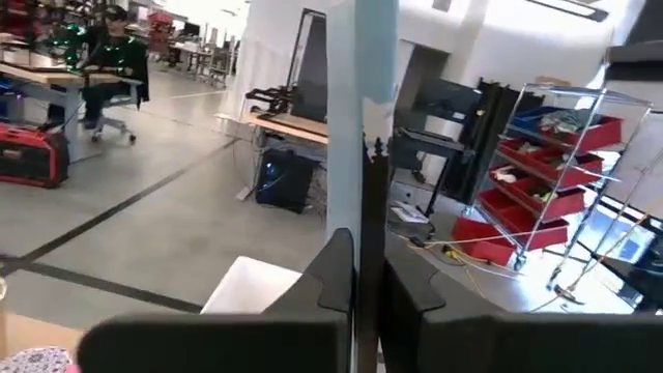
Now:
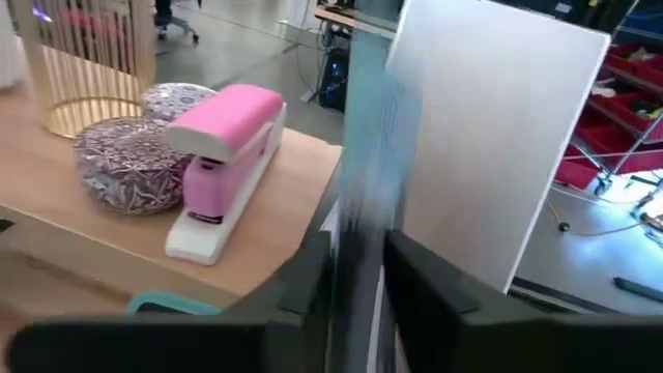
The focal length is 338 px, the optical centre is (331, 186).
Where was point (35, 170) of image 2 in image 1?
out of view
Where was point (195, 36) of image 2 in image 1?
[132, 136]
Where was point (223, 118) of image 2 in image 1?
out of view
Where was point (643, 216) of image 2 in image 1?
[557, 288]
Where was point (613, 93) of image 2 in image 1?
[514, 179]
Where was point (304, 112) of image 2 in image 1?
[240, 211]
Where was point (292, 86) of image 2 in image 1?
[229, 182]
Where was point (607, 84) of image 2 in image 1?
[508, 171]
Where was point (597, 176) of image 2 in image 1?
[514, 253]
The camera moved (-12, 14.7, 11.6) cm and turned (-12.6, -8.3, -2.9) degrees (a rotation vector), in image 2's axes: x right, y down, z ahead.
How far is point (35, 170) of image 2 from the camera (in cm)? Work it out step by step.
Same point in image 1: out of view, so can't triangulate
Estimated depth ≈ 20.6 cm
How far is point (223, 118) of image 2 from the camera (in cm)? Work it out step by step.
Same point in image 1: out of view, so can't triangulate
Estimated depth ≈ 16.4 cm
